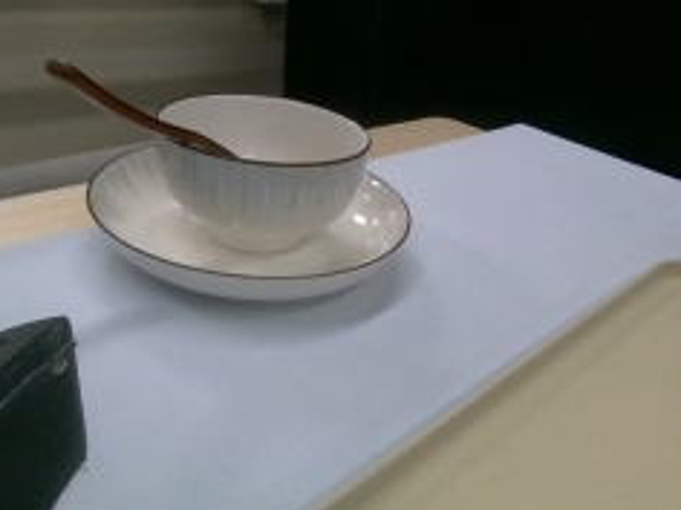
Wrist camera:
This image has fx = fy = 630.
- Is the bowl near column 261, row 200's width under 2 in? Return a boolean.
= False
- Which has the larger depth value, the spoon handle near column 62, row 70 or the bowl near column 261, row 200?
= bowl
